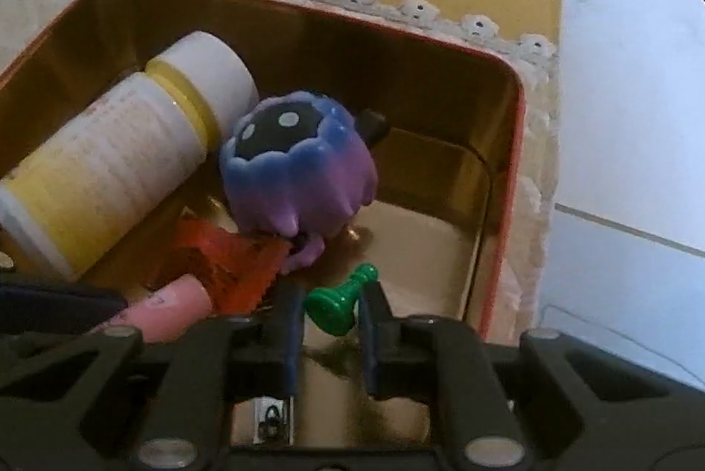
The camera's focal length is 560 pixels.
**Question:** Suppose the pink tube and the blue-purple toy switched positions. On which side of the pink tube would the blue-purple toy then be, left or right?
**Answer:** Left

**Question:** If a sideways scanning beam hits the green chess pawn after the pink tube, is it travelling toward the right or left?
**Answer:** Right

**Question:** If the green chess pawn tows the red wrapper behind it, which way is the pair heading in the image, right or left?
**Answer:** Right

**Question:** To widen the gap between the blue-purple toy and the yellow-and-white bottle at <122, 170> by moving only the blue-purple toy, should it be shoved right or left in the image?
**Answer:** Right

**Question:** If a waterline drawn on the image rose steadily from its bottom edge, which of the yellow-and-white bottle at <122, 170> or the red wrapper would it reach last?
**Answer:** The yellow-and-white bottle

